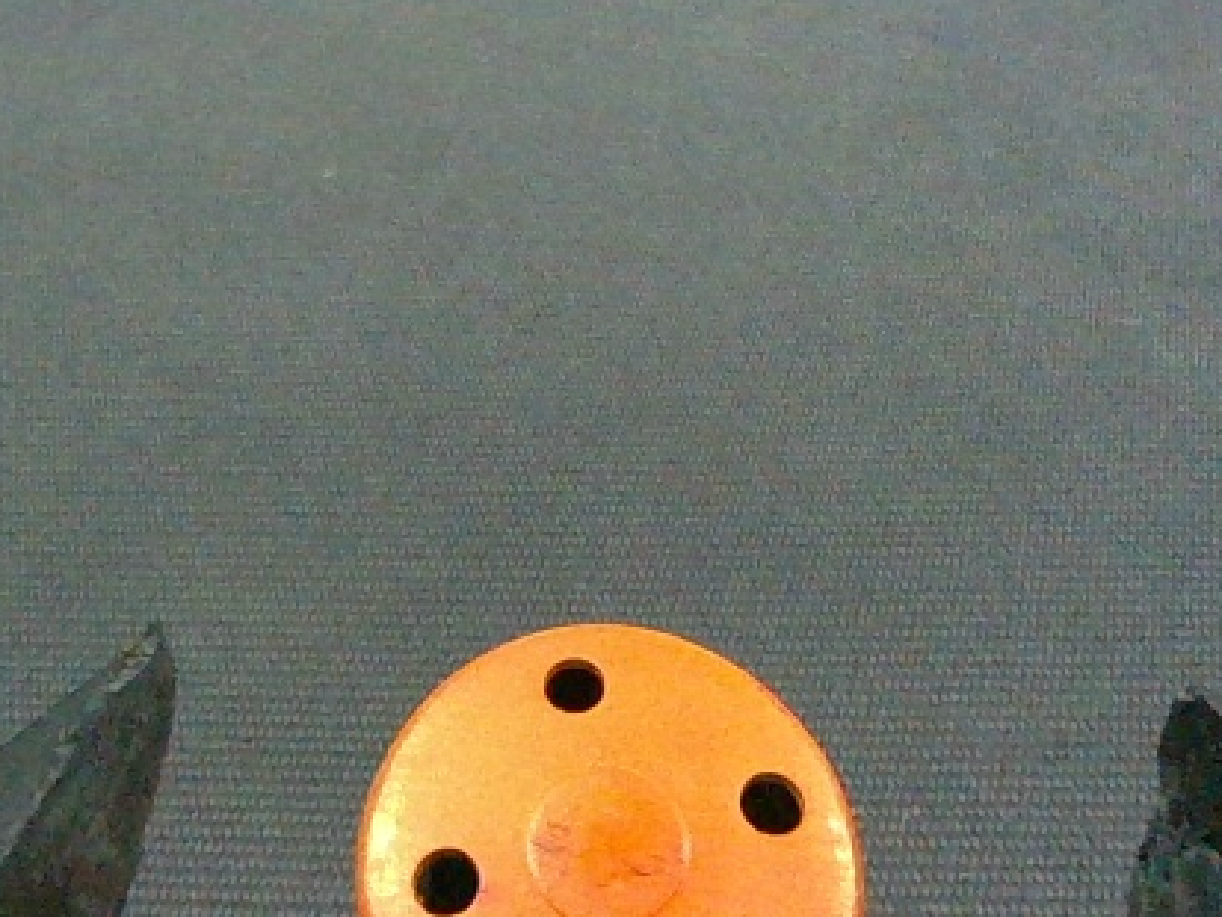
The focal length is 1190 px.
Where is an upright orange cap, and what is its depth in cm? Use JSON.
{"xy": [611, 859], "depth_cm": 10.2}
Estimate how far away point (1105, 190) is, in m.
0.29
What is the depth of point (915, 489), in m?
0.23
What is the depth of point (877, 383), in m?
0.25
